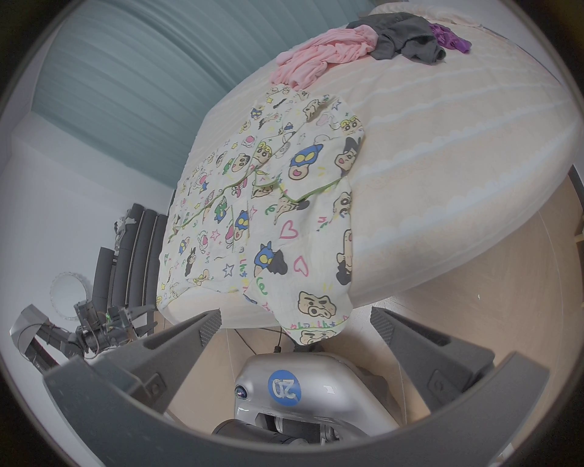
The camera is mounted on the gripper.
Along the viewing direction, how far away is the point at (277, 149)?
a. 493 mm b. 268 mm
b
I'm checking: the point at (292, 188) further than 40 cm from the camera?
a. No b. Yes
a
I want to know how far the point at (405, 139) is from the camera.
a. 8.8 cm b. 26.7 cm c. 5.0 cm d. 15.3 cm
d
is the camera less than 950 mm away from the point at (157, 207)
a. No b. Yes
a
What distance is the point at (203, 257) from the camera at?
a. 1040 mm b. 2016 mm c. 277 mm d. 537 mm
c
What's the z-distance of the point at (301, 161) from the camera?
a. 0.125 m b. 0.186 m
b
